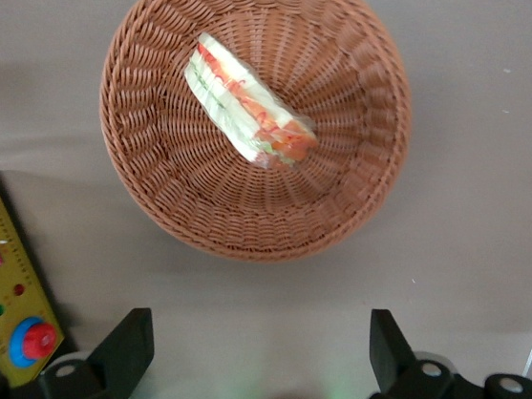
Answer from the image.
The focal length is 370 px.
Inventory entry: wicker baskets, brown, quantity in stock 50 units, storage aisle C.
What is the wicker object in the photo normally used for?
Holding or carrying items
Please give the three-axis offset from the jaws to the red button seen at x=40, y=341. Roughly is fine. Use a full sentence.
Relative to the gripper's fingertips, the red button seen at x=40, y=341 is positioned 29 cm to the left, 17 cm down and 26 cm forward.
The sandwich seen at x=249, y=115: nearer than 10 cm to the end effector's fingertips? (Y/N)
N
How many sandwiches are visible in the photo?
One
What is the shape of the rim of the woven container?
Round
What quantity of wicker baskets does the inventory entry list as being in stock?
The inventory entry lists 50 units in stock.
